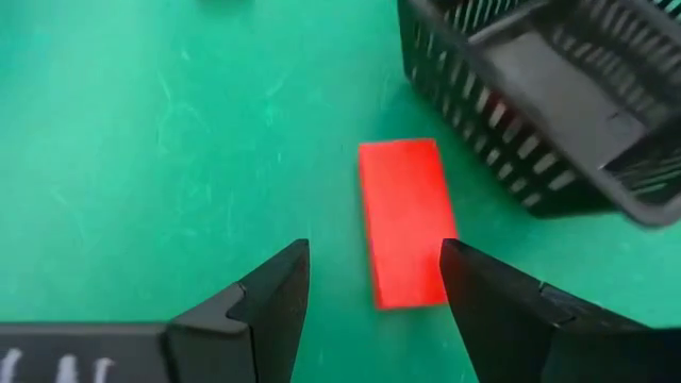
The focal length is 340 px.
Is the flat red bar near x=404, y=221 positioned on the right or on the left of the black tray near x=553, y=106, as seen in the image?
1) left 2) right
1
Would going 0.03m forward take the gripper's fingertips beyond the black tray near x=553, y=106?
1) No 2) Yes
1
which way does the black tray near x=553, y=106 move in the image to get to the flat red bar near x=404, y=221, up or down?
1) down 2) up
1
